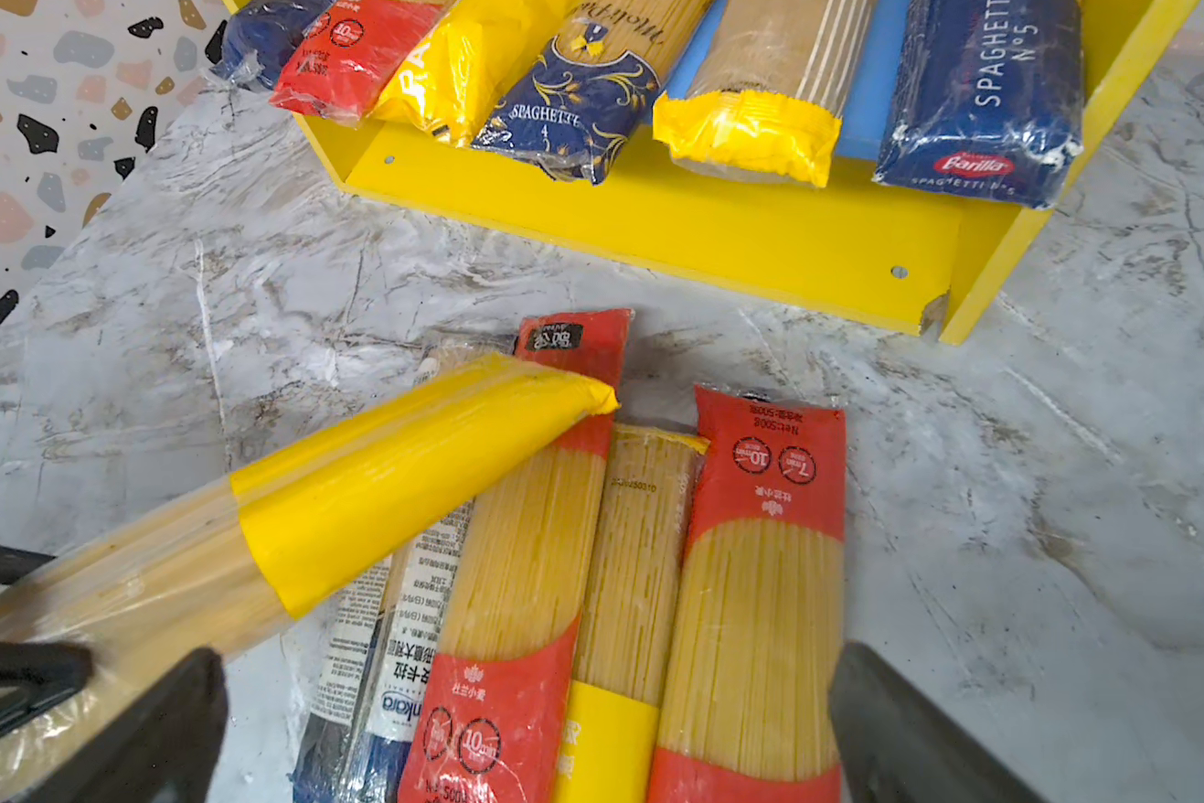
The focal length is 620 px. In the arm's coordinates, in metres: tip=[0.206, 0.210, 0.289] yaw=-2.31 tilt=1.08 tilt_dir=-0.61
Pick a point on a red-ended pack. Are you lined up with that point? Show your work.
Red-ended pack: pixel (747, 776)
Going straight down, the gripper lands at: (645, 745)
Error right in the image ≈ 0.045 m
Error up in the image ≈ -0.011 m
Image right, in the arm's axes = (cos(yaw), sin(yaw)) = (cos(-2.31), sin(-2.31)) = (-0.674, -0.739)
Image up, in the arm's axes = (-sin(yaw), cos(yaw)) = (0.739, -0.674)
Move = error right · image right + error up · image up = 0.045 · (-0.674, -0.739) + (-0.011) · (0.739, -0.674) = (-0.038, -0.026) m
Goal = tip + move = (0.206, 0.210) + (-0.038, -0.026) = (0.168, 0.184) m
Length of the move = √((-0.038)² + (-0.026)²) = 0.046 m
Lined up (within 0.02 m)? 0.046 ≥ 0.02, so no
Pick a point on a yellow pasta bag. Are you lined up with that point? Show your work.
Yellow pasta bag: pixel (473, 55)
Going straight down, the gripper lands at: (645, 745)
Error right in the image ≈ -0.047 m
Error up in the image ≈ 0.298 m
Image right, in the arm's axes = (cos(yaw), sin(yaw)) = (cos(-2.31), sin(-2.31)) = (-0.674, -0.739)
Image up, in the arm's axes = (-sin(yaw), cos(yaw)) = (0.739, -0.674)
Move = error right · image right + error up · image up = -0.047 · (-0.674, -0.739) + 0.298 · (0.739, -0.674) = (0.252, -0.166) m
Goal = tip + move = (0.206, 0.210) + (0.252, -0.166) = (0.458, 0.044) m
Length of the move = √(0.252² + (-0.166)²) = 0.302 m
Lined up (within 0.02 m)? 0.302 ≥ 0.02, so no
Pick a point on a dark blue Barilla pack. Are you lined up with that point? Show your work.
Dark blue Barilla pack: pixel (991, 82)
Going straight down, the gripper lands at: (645, 745)
Error right in the image ≈ 0.175 m
Error up in the image ≈ 0.204 m
Image right, in the arm's axes = (cos(yaw), sin(yaw)) = (cos(-2.31), sin(-2.31)) = (-0.674, -0.739)
Image up, in the arm's axes = (-sin(yaw), cos(yaw)) = (0.739, -0.674)
Move = error right · image right + error up · image up = 0.175 · (-0.674, -0.739) + 0.204 · (0.739, -0.674) = (0.033, -0.267) m
Goal = tip + move = (0.206, 0.210) + (0.033, -0.267) = (0.239, -0.057) m
Length of the move = √(0.033² + (-0.267)²) = 0.269 m
Lined up (within 0.02 m)? 0.269 ≥ 0.02, so no
